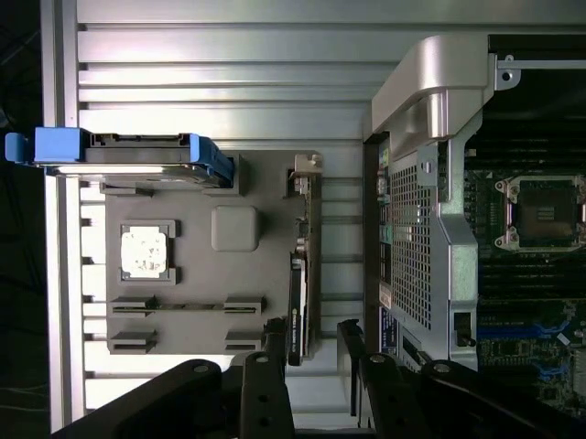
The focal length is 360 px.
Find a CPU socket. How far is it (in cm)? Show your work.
Pixel: (544, 205)
Opposite edges: (540, 176), (540, 251)
Size in pixels = 251 - 176 = 75 px
Physical size: about 7.6 cm
Distance from the camera = focal length * physical size / size in pixels = 360 * 7.6 / 75 = 36.5 cm
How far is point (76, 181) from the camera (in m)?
0.371
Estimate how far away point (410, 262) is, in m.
0.269
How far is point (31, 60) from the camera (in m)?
1.248
